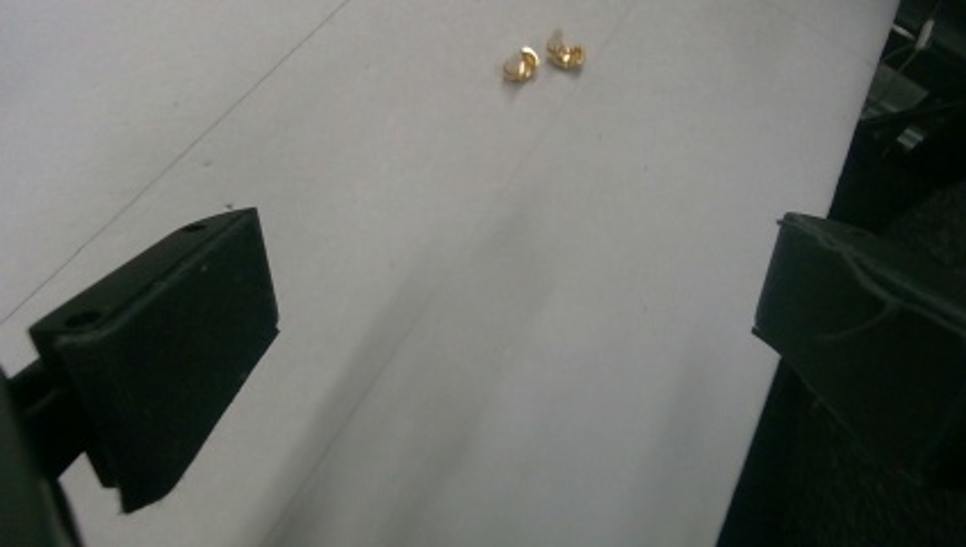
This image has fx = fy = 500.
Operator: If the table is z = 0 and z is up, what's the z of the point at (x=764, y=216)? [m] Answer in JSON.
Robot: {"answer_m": 0.000}
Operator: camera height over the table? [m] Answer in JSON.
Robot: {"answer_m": 0.143}
